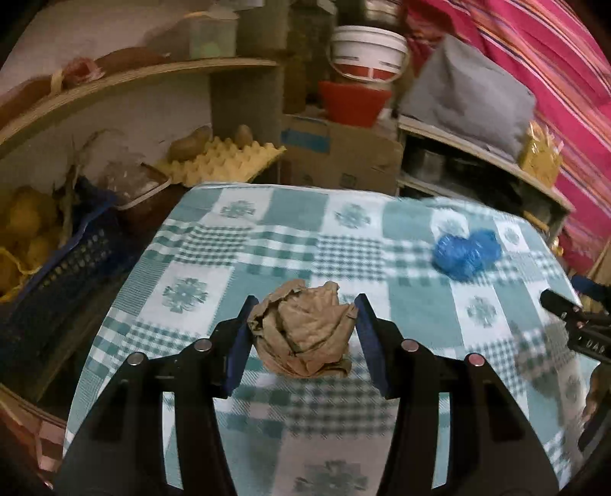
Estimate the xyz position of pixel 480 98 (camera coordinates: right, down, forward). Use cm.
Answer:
(57.7, -47.7, 50.1)

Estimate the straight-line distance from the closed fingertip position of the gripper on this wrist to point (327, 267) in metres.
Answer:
0.122

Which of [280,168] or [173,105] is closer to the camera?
[173,105]

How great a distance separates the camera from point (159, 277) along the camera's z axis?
0.221 metres

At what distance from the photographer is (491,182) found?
74.3cm

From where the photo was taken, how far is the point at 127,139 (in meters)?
0.414

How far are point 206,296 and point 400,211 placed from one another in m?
0.279

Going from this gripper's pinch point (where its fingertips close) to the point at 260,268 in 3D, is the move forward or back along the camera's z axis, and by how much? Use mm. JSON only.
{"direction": "forward", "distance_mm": 112}

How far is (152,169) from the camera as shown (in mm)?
411

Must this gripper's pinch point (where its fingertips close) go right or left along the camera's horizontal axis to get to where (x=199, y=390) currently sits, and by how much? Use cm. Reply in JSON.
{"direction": "left", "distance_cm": 2.9}

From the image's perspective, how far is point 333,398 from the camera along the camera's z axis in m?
0.147

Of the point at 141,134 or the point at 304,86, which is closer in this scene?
the point at 141,134

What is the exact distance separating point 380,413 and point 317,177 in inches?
25.89

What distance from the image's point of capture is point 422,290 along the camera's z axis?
0.747 ft

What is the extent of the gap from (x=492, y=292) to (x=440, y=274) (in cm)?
8.2

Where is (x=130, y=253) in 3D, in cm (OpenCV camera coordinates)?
(-29.9, 1.7, 32.1)

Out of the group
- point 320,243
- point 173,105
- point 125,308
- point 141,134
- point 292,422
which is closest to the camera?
point 292,422

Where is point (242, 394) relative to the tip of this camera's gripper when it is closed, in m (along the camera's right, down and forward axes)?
(-0.047, 0.078, 0.015)

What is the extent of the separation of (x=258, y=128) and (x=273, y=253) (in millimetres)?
541

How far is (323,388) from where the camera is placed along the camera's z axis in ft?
0.503

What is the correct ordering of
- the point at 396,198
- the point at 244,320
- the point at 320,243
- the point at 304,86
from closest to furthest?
the point at 244,320
the point at 320,243
the point at 396,198
the point at 304,86

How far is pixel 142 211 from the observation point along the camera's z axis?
1.130ft

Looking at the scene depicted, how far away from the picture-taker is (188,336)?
0.579ft

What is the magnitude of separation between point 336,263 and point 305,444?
0.182 meters

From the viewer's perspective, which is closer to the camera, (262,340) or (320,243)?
(262,340)

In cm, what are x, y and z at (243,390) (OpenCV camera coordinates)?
(-4.7, 11.1, 14.8)

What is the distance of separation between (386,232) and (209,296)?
0.747ft
